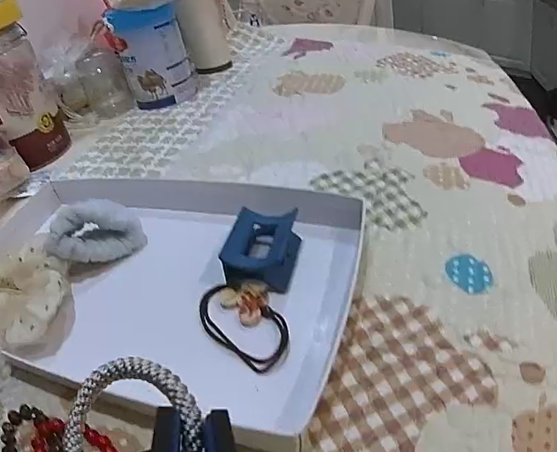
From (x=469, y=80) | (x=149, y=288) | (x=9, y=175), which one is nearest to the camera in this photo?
(x=149, y=288)

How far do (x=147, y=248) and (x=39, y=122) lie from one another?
0.317 metres

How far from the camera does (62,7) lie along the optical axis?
73.1 cm

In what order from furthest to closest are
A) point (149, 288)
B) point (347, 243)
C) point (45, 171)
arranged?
point (45, 171)
point (347, 243)
point (149, 288)

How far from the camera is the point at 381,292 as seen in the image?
1.015 feet

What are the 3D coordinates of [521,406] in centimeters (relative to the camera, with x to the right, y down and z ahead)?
(16.1, 10.2, 22.7)

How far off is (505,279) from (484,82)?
1.533 feet

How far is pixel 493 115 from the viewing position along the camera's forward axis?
539 mm

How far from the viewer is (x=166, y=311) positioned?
306 mm

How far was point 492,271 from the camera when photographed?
1.042 ft

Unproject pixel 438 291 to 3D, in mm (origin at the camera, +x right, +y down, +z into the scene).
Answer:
(122, 43, 306)

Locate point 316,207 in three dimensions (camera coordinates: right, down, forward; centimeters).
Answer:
(3.2, -1.6, 36.4)

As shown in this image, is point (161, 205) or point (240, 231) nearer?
point (240, 231)

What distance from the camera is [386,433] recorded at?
0.734ft

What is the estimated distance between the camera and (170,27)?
583mm

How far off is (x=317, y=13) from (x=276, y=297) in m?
1.412

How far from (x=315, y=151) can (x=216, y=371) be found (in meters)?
0.289

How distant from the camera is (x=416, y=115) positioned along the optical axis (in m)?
0.536

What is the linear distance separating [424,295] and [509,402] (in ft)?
0.332

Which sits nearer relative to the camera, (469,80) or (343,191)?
(343,191)

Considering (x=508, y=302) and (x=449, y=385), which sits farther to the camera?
(x=508, y=302)

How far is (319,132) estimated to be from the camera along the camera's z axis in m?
0.513

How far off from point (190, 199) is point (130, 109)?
0.343 m
